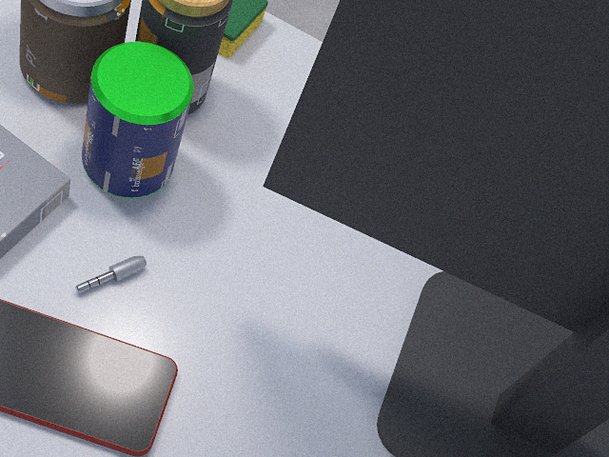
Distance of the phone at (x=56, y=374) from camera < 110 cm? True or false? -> True.
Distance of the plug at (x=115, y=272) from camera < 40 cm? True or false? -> False.
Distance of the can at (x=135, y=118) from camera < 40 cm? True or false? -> False.
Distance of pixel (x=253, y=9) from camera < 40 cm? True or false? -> False.
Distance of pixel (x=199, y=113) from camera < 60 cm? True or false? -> False.
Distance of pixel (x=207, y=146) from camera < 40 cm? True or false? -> False.
